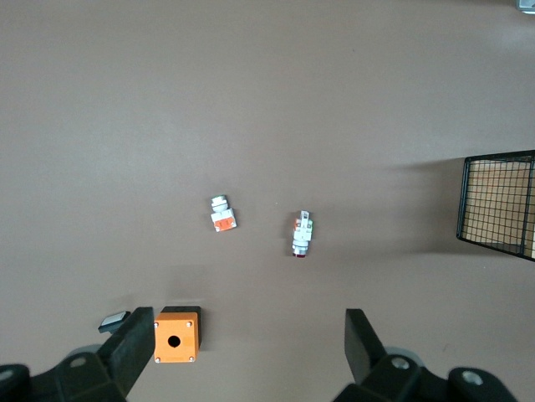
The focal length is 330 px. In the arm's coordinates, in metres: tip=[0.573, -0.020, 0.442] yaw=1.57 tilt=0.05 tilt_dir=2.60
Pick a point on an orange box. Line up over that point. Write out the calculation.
Orange box: at (177, 326)
Spot straight below the gripper: (258, 228)
Offset right in the image ~ -0.144 m
Offset up in the image ~ -0.161 m
Image right, in the arm's axes = (cos(yaw), sin(yaw)) = (cos(1.57), sin(1.57)) = (0.001, 1.000)
Image up, in the arm's axes = (-sin(yaw), cos(yaw)) = (-1.000, 0.001)
Move = offset right * image right + offset up * image up = -0.144 * (0.001, 1.000) + (-0.161) * (-1.000, 0.001) = (0.161, -0.144) m
New position = tip + move = (0.573, -0.020) + (0.161, -0.144) = (0.734, -0.164) m
Distance to move = sqrt(0.161**2 + (-0.144)**2) = 0.216 m
Lined up already (within 0.02 m)? 0.216 >= 0.02, so no
